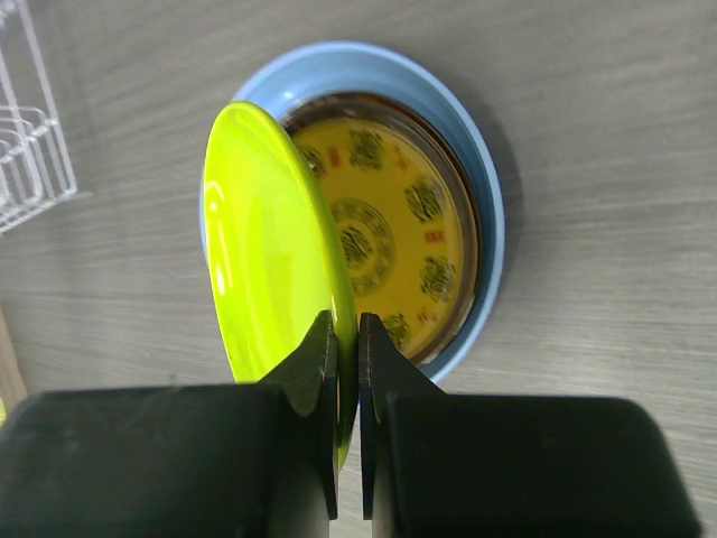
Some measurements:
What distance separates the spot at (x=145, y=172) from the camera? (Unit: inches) 14 in.
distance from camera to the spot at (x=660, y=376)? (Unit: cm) 19 cm.
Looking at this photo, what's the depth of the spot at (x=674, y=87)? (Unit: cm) 17 cm.
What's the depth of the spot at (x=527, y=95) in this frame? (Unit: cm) 20 cm.
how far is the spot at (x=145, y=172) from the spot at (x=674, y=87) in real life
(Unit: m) 0.36 m.
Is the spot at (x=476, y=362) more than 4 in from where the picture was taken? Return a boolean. True
